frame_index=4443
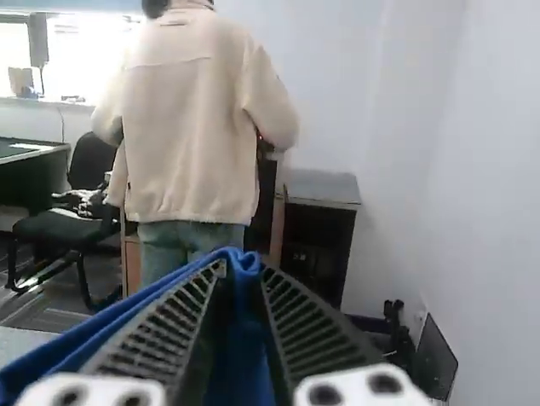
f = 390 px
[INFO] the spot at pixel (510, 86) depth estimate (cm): 104
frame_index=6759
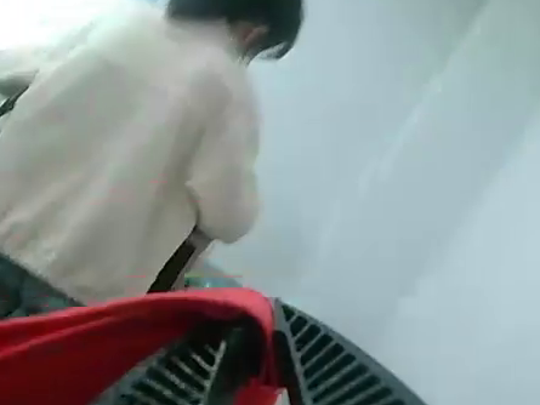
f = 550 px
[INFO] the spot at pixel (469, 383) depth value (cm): 115
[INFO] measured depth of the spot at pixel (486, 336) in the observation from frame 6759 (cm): 118
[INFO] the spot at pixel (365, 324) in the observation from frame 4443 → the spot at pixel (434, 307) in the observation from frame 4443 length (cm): 49
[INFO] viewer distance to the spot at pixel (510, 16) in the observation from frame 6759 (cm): 187
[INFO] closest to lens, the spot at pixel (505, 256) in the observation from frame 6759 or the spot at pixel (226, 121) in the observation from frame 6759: spot at pixel (226, 121) in the observation from frame 6759
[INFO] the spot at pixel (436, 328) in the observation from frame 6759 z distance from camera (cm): 136
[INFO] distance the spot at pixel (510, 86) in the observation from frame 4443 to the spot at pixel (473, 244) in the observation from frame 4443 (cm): 46
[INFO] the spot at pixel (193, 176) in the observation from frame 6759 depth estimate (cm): 89
